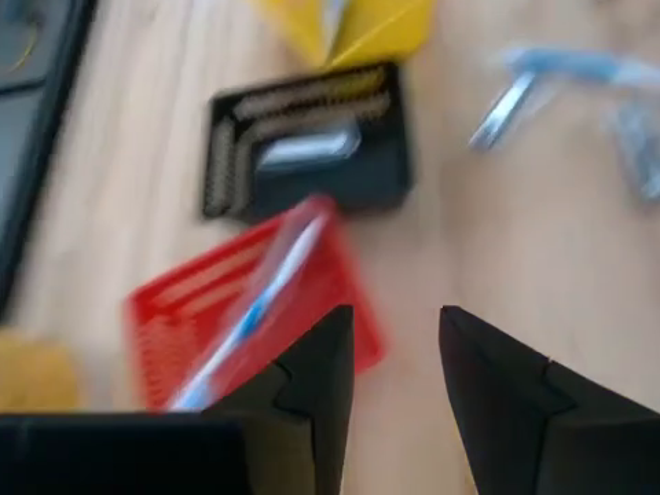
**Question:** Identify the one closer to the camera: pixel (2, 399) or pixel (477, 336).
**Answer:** pixel (477, 336)

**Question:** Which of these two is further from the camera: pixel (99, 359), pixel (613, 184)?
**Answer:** pixel (99, 359)

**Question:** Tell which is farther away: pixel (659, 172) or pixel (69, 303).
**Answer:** pixel (69, 303)

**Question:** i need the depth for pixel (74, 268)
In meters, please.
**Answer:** 0.404

